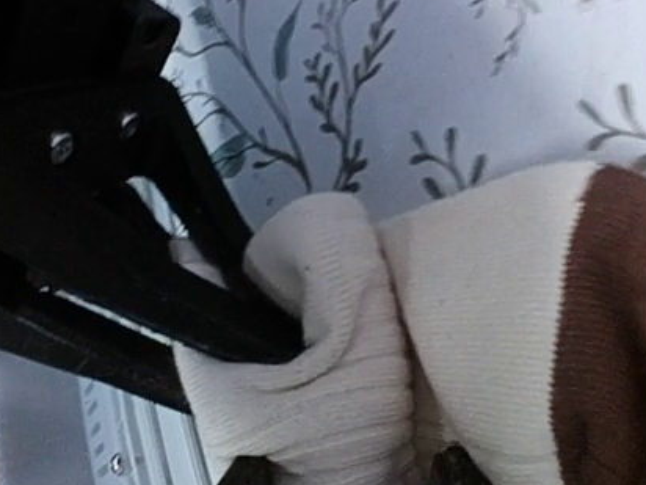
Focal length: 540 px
distance point (85, 170) and the socks near (499, 280)
=> around 8.3 cm
How much depth separates the socks near (499, 280) from point (85, 170)?
=> around 2.4 cm
Between point (137, 427) and point (121, 121), which is nearer the lens?
=> point (121, 121)
depth from camera for point (283, 369)
=> around 9.1 cm
Report the depth value at point (69, 93).
=> around 9.5 cm
